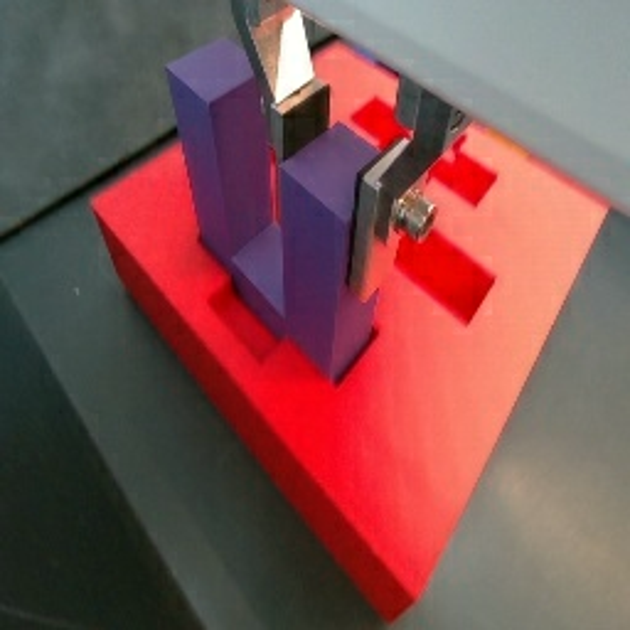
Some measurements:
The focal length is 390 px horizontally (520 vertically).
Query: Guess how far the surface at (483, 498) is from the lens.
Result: Approximately 0.207 m.
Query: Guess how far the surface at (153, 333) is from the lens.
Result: Approximately 0.249 m.
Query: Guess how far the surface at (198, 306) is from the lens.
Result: Approximately 0.194 m.
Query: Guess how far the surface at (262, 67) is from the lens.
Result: Approximately 0.122 m.
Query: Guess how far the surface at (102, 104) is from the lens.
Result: Approximately 0.316 m.
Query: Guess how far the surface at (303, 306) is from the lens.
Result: Approximately 0.163 m.
